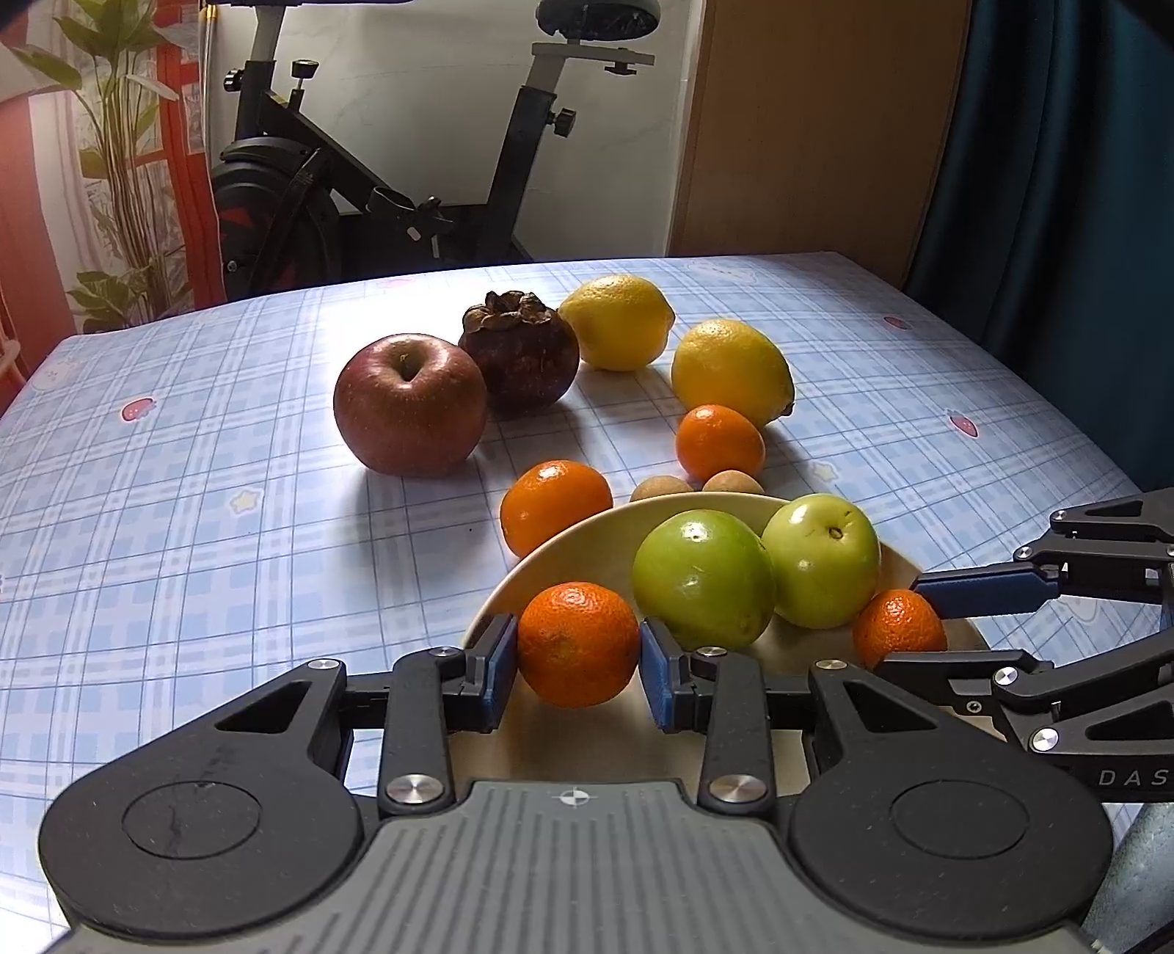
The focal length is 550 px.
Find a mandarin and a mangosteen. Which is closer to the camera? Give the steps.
Mandarin: pixel (578, 639), depth ≈ 13.9 cm
Mangosteen: pixel (519, 349), depth ≈ 24.9 cm
Comparison: 13.9 < 24.9
Closer: mandarin
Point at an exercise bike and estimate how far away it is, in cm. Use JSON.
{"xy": [331, 199], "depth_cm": 91.2}
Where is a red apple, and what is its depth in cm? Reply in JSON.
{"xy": [409, 404], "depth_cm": 20.5}
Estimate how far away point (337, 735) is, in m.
0.083
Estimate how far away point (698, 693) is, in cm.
10.3
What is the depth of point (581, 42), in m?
0.700
